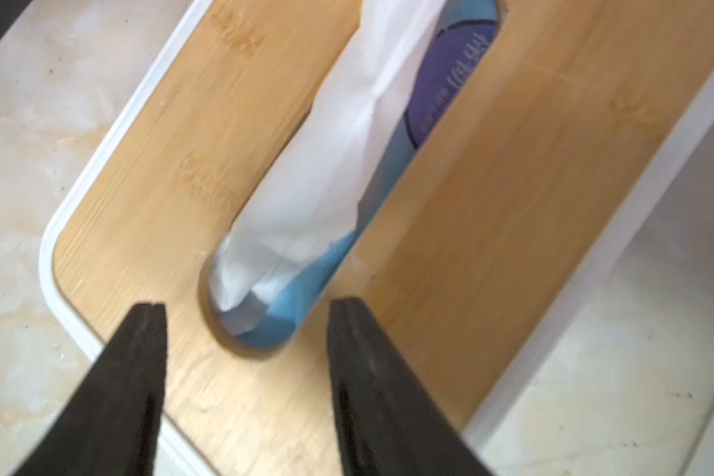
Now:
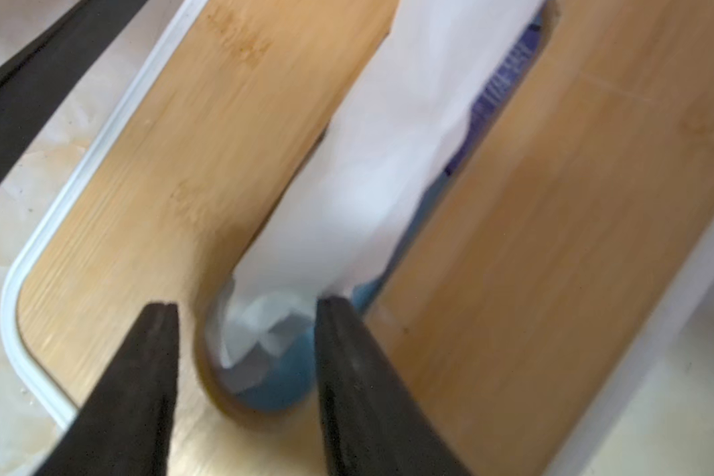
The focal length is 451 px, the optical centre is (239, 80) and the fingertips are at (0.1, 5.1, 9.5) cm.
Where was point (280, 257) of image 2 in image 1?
[267, 214]
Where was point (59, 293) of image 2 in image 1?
[87, 246]
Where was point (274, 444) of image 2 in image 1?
[263, 370]
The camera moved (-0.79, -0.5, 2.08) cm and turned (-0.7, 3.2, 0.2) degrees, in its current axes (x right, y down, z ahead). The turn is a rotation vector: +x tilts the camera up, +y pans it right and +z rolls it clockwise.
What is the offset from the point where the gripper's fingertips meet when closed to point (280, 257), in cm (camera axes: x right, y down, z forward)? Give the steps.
In image 1: (267, 214)
Lens distortion: small
With the camera's turn undone = (267, 214) rotated by (0.7, -3.2, -0.2) degrees = (242, 208)
Shift in y = 208 - 257 = -49 px
Pixels from centre = 208 - 80 = 128 px
Depth = (focal length × move down - pixels from centre × move ahead) / shift = (451 × (-0.5) - 128 × 2.08) / (-49) = (-225.5 - 266.24) / (-49) = -491.74 / (-49) = 10.0 cm
Right of the camera ≈ 0.9 cm
Down from the camera ≈ 3.7 cm
Offset = (right, down, depth) - fingertips = (0.9, 3.7, 10.0) - (0.1, 5.1, 9.5) = (0.8, -1.4, 0.5) cm
Would the fingertips close on that exact spot? maybe
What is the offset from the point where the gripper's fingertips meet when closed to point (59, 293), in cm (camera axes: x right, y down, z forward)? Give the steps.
In image 1: (87, 246)
Lens distortion: small
With the camera's turn undone = (87, 246) rotated by (0.7, -3.2, -0.2) degrees = (60, 244)
Shift in y = 244 - 293 = -49 px
Pixels from centre = 244 - 80 = 164 px
Depth = (focal length × move down - pixels from centre × move ahead) / shift = (451 × (-0.5) - 164 × 2.08) / (-49) = (-225.5 - 341.12) / (-49) = -566.62 / (-49) = 11.6 cm
Right of the camera ≈ -4.6 cm
Down from the camera ≈ 5.1 cm
Offset = (right, down, depth) - fingertips = (-4.6, 5.1, 11.6) - (0.1, 5.1, 9.5) = (-4.7, 0.0, 2.1) cm
Would the fingertips close on that exact spot? no
